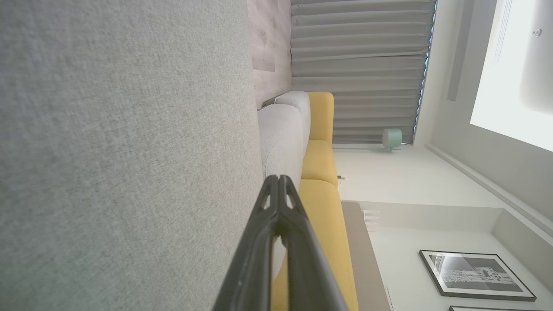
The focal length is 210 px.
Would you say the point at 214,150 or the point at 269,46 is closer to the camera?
the point at 214,150

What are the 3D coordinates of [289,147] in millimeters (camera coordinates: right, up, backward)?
(58, 76, -919)

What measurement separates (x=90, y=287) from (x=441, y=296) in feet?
6.36

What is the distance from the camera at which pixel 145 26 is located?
125 mm

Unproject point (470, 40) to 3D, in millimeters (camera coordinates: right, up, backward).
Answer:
(2407, 1535, -2480)

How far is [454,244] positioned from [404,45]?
2752 mm

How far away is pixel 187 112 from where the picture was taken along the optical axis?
165mm

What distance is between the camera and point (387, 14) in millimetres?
2910

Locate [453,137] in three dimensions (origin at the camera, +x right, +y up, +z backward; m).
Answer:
(2.471, 0.379, -2.860)

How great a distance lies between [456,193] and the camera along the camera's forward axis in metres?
2.05

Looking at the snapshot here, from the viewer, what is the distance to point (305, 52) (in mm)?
3264

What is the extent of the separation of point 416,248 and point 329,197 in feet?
3.23

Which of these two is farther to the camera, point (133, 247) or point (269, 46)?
point (269, 46)

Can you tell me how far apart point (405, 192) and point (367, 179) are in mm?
421

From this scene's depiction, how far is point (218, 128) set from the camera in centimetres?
21.5

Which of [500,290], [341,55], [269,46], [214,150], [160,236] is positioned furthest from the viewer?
[341,55]

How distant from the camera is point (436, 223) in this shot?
6.381ft

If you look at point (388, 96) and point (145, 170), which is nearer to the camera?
point (145, 170)

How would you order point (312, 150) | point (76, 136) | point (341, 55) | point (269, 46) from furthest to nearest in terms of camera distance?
1. point (341, 55)
2. point (312, 150)
3. point (269, 46)
4. point (76, 136)

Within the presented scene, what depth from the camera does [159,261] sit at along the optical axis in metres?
0.14

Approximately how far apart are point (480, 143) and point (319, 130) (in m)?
1.89

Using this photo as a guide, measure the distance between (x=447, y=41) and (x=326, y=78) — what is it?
1700 millimetres

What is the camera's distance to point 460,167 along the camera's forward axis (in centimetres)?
256.3
